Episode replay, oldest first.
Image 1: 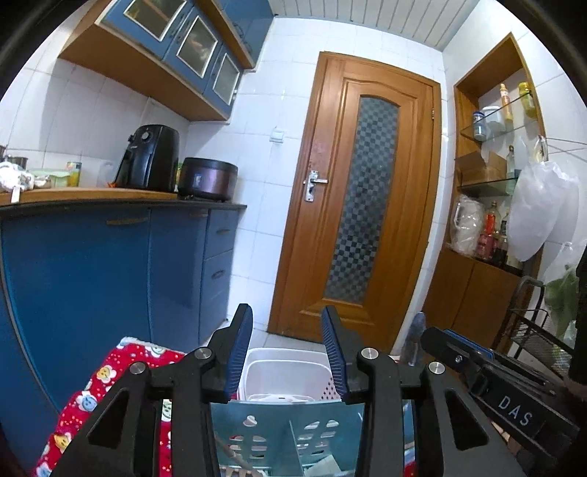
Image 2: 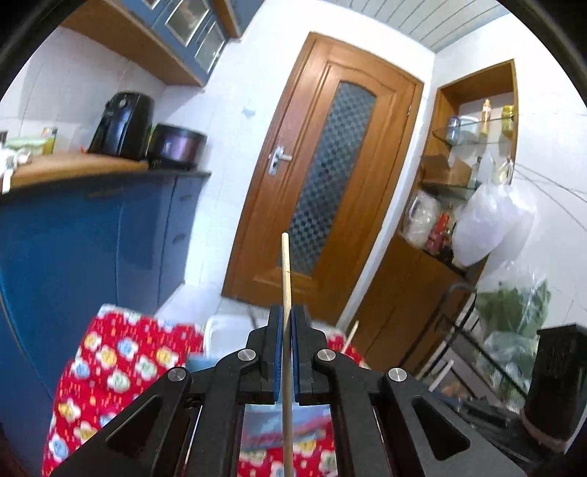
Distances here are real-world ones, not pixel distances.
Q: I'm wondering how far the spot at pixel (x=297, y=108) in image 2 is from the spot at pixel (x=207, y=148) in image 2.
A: About 59.9 centimetres, straight-line.
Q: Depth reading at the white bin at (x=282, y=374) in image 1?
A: The camera is 28.2 centimetres from the white bin at (x=282, y=374) in image 1.
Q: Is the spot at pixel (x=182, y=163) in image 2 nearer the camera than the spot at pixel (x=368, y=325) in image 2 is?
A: yes
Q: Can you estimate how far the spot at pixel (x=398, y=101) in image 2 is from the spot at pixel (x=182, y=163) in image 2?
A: About 138.6 centimetres, straight-line.
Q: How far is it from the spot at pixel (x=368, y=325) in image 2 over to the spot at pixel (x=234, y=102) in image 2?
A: About 157.2 centimetres, straight-line.
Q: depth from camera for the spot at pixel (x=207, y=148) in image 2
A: The depth is 122.4 centimetres.
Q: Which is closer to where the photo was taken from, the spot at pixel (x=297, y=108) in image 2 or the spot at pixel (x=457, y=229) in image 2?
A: I'd say the spot at pixel (x=457, y=229) in image 2.
